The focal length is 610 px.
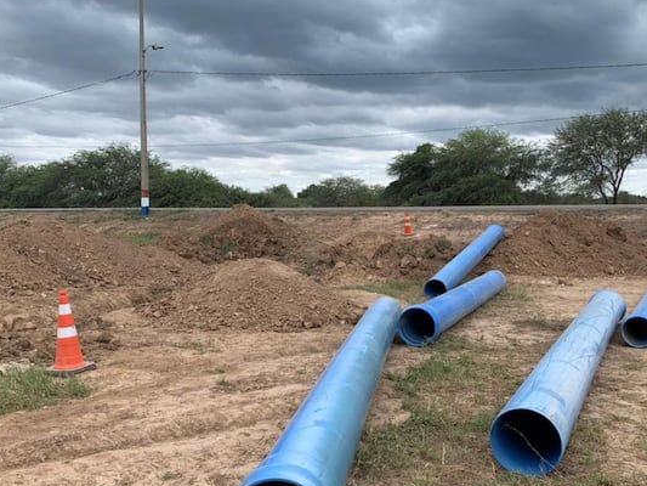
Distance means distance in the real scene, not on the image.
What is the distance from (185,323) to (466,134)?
132ft

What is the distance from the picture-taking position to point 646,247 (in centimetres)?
1381

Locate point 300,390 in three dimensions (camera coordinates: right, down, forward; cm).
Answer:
(-20, 130, 533)

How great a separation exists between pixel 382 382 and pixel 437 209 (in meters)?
13.9

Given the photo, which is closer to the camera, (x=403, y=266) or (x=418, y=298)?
(x=418, y=298)

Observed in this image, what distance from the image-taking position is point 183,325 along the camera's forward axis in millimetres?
8073

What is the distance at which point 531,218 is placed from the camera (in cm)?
1505

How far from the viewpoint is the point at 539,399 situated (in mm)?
3934

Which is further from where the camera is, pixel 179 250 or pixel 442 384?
pixel 179 250

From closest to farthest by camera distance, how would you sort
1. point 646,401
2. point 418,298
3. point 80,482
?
point 80,482 < point 646,401 < point 418,298

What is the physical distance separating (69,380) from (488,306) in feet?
20.7

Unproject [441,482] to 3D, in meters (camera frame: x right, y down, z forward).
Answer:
(0.71, 1.45, 3.62)

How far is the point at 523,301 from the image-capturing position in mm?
9871

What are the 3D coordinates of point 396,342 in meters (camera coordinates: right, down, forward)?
(0.88, 1.19, 7.30)

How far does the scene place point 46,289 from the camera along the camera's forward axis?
33.7 feet

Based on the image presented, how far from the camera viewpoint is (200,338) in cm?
749

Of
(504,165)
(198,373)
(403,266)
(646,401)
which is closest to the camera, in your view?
(646,401)

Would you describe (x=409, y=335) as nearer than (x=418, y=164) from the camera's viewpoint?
Yes

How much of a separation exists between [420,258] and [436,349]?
266 inches

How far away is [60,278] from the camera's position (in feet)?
35.7

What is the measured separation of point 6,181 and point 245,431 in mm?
53394

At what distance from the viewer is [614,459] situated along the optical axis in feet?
12.8

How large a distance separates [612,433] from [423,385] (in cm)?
168
